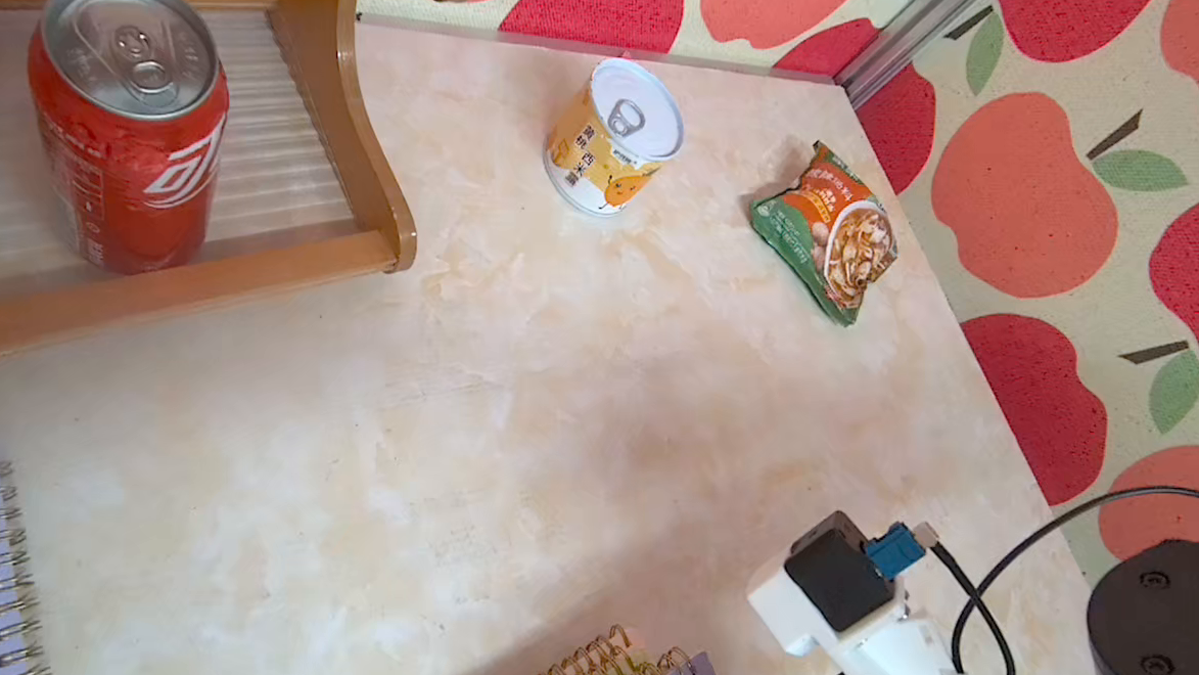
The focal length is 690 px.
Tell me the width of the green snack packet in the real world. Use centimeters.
10.5 cm.
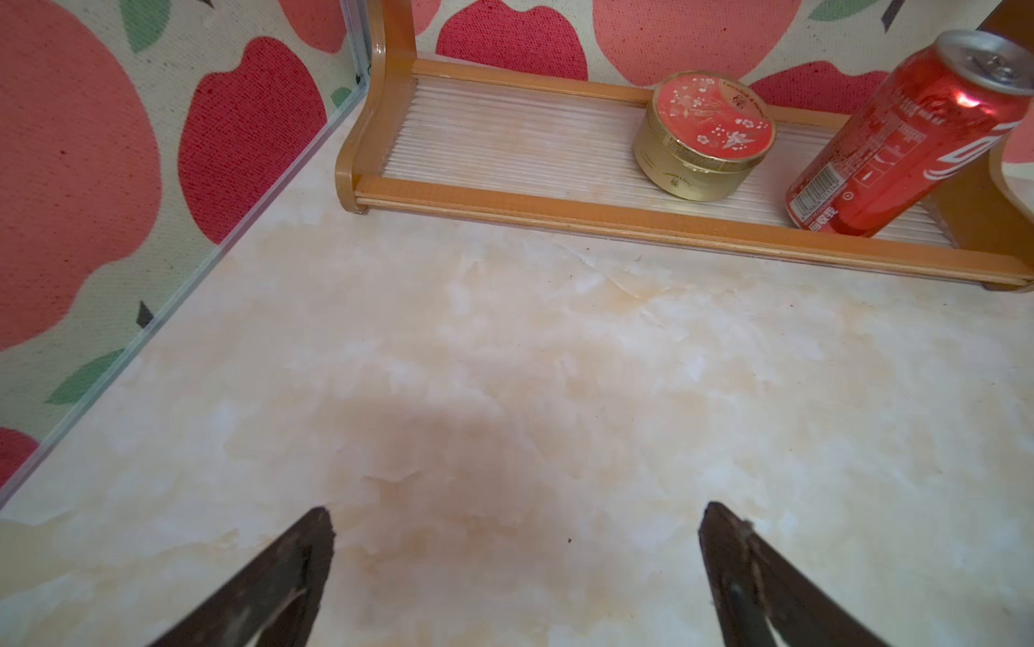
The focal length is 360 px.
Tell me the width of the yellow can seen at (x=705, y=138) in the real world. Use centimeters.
8.8 cm.
